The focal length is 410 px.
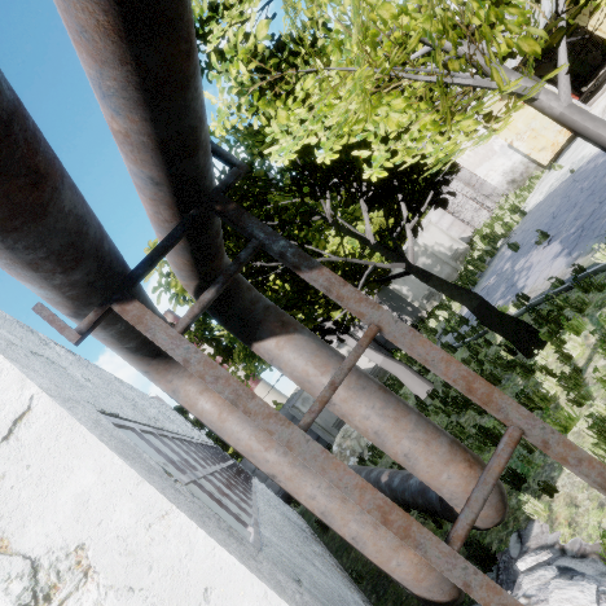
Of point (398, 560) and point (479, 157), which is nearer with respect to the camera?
point (398, 560)

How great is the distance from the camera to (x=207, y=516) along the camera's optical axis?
13.1 feet

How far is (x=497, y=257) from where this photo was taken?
19.2 m

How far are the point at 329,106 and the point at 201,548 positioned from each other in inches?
165

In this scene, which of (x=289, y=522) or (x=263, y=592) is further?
(x=289, y=522)

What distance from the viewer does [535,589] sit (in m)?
4.06

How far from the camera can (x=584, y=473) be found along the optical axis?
2653mm

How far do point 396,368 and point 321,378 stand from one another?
34.1ft

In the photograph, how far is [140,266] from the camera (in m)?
2.78

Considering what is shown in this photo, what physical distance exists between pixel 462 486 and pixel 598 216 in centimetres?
1017

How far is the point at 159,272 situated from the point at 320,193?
4.25 m

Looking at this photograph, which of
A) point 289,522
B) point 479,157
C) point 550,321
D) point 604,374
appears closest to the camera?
point 604,374

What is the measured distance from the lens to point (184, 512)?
3432 millimetres

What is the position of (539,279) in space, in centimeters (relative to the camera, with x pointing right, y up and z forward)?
(655, 63, 1211)

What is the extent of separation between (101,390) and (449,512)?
5.44 m

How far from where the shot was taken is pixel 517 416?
8.96ft

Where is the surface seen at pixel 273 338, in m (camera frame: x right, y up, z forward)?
(-0.33, -0.39, 4.44)

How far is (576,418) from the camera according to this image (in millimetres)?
6181

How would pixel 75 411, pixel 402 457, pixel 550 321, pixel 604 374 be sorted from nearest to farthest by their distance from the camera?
pixel 75 411
pixel 402 457
pixel 604 374
pixel 550 321

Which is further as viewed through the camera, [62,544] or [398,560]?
[398,560]

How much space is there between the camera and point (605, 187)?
1258 centimetres

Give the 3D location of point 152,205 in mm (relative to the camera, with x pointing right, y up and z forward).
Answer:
(-1083, 689, 2919)

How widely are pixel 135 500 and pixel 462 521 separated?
8.38 ft
